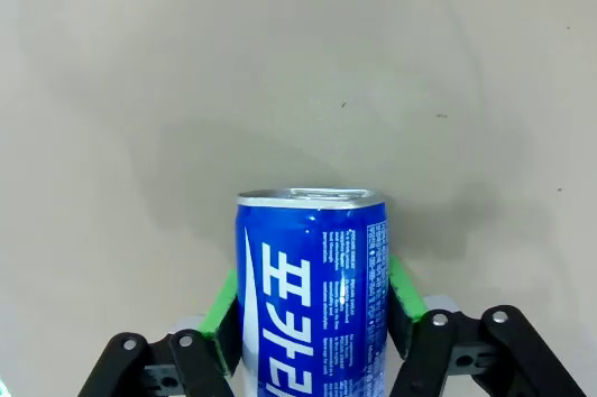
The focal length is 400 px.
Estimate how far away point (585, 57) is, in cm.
14.9
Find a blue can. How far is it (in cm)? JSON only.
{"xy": [313, 252], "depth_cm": 10.2}
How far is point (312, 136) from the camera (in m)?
0.17
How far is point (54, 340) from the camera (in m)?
0.18
